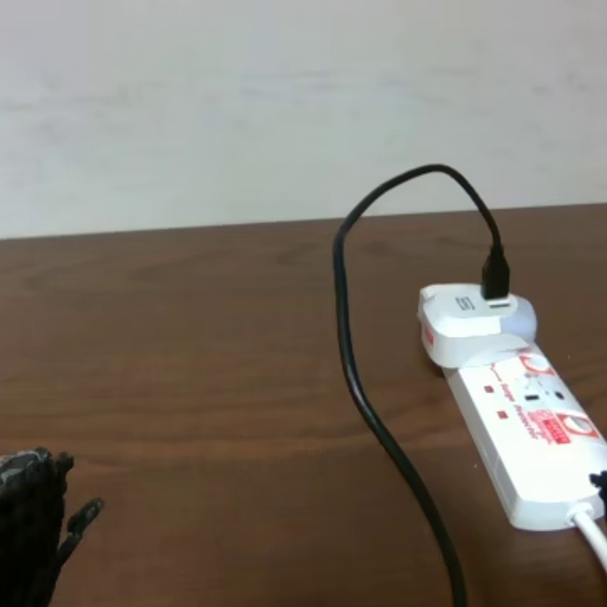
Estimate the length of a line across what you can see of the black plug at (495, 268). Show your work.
Real size ≈ 3.5 cm
Edges: (495, 245), (495, 299)
Size in pixels = 299 - 245 = 54 px
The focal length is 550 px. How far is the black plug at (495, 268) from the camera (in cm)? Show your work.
Depth = focal length * real size / size in pixels = 550 * 3.5 / 54 = 35.6 cm
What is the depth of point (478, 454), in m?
0.321
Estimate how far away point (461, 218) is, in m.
0.618
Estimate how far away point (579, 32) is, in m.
0.548
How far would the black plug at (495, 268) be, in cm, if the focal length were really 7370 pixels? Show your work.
Depth = focal length * real size / size in pixels = 7370 * 3.5 / 54 = 477.7 cm
